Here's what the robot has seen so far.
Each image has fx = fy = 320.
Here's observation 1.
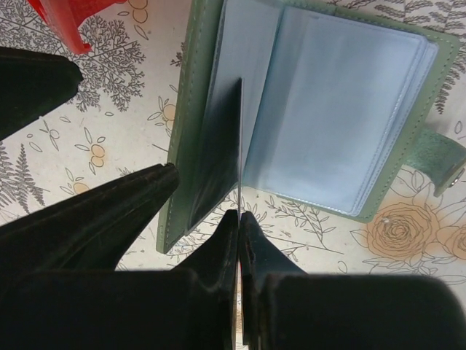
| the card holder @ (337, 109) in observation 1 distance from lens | 6.3 in |
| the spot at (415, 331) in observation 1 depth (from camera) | 1.1 in |
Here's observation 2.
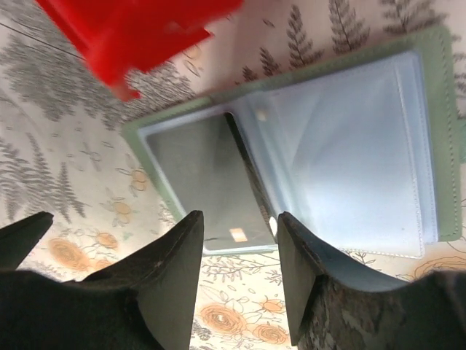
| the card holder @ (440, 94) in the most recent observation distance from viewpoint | 5.1 in |
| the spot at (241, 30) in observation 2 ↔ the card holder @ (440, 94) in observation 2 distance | 3.5 in |
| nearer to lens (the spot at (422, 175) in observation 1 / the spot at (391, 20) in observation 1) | the spot at (391, 20) in observation 1 |
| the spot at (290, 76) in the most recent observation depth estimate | 5.6 in |
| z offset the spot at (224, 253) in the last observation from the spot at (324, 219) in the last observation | 1.6 in |
